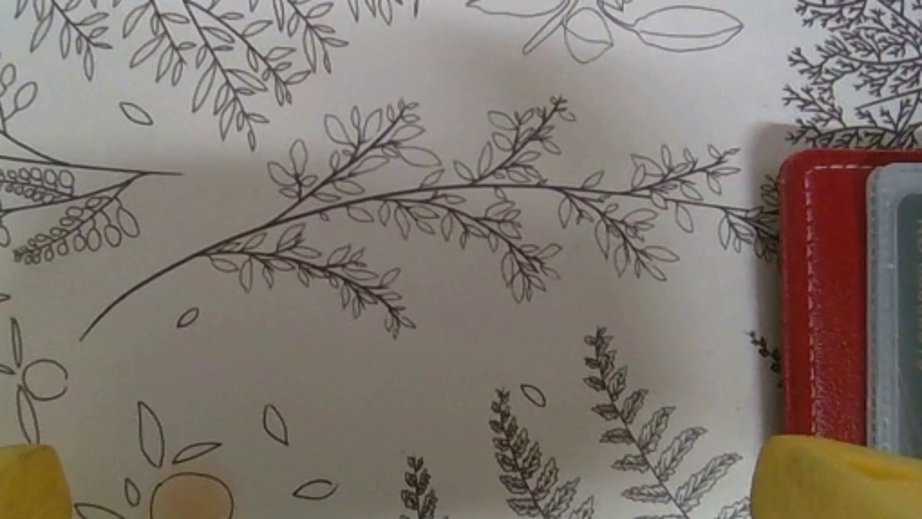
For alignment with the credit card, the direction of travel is right.
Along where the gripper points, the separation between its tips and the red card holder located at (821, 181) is 4 cm.
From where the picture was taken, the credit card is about 12 cm away.
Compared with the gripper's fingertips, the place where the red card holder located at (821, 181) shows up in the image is higher.
